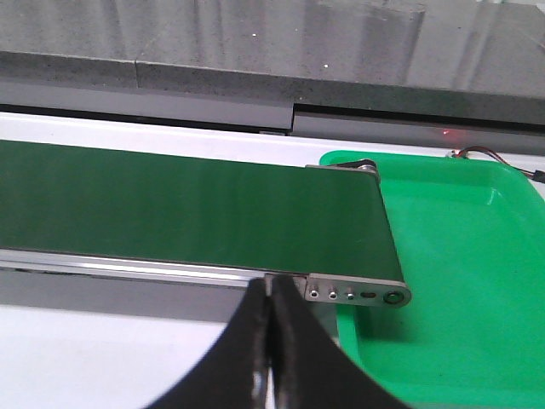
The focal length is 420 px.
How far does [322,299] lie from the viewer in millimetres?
331

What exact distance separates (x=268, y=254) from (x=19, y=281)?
23.2cm

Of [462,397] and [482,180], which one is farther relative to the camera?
[482,180]

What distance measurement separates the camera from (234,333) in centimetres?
8.3

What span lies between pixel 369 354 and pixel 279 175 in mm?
186

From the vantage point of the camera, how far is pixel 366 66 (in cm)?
62.5

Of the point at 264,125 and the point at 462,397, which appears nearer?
the point at 462,397

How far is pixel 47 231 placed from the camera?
340 mm

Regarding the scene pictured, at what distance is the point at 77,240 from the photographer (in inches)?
13.18

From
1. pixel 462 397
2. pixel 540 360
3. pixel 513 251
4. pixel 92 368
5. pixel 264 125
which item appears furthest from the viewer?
pixel 264 125

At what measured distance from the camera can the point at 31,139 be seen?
1.886ft

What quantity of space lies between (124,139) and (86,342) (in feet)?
1.064

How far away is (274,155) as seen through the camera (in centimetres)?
58.9

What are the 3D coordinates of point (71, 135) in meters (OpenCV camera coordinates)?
(-0.275, -0.082, 0.588)

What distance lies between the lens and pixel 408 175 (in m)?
0.549

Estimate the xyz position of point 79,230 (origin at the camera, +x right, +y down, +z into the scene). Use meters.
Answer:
(-0.155, 0.029, 0.344)

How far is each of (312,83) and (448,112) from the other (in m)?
0.198

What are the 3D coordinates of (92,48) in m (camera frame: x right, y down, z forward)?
(-0.250, -0.206, 0.596)

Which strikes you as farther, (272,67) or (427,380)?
(272,67)

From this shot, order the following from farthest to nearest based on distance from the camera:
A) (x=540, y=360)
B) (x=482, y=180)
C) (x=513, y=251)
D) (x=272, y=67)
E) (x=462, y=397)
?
1. (x=272, y=67)
2. (x=482, y=180)
3. (x=513, y=251)
4. (x=540, y=360)
5. (x=462, y=397)

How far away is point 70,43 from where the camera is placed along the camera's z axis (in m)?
0.605

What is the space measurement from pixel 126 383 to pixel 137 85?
15.91 inches

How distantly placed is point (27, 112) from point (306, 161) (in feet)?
1.390
